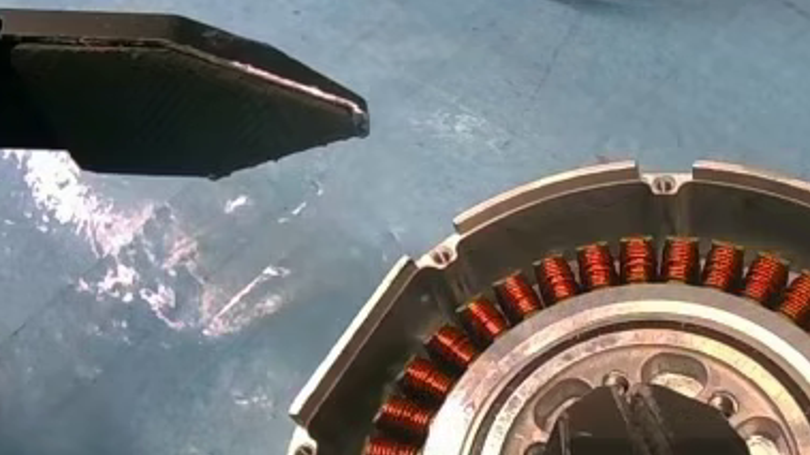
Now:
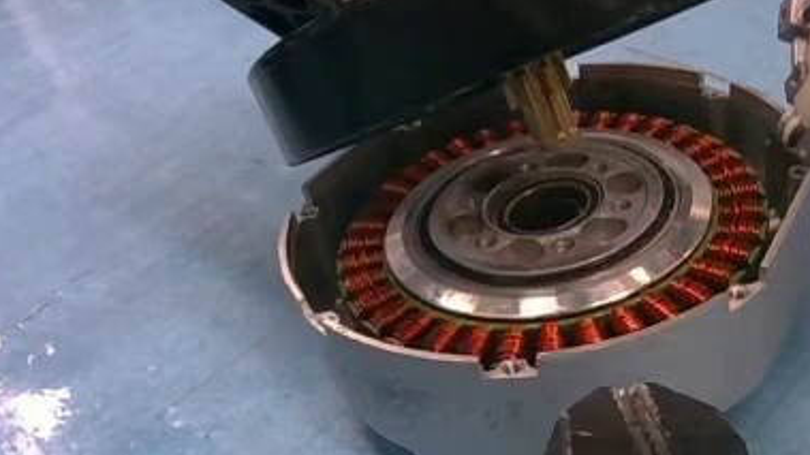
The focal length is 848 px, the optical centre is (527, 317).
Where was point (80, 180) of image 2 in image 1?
hidden
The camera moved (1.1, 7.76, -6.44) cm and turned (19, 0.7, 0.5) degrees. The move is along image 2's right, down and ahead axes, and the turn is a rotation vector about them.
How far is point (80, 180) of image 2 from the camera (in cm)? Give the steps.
Match in image 1: hidden, so can't triangulate
Depth ≈ 28.5 cm
